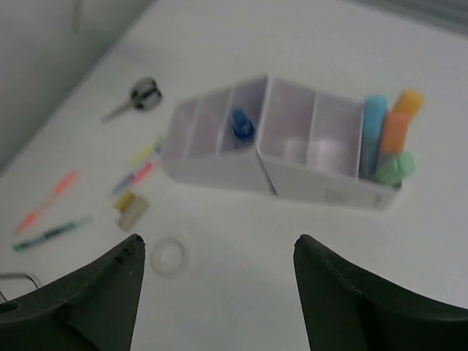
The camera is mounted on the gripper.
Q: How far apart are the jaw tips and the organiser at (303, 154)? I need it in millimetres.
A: My estimate: 238 mm.
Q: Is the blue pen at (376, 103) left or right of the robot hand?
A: Pretty sure it's right.
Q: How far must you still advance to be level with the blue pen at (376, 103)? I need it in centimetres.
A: Looks like 22.5 cm.
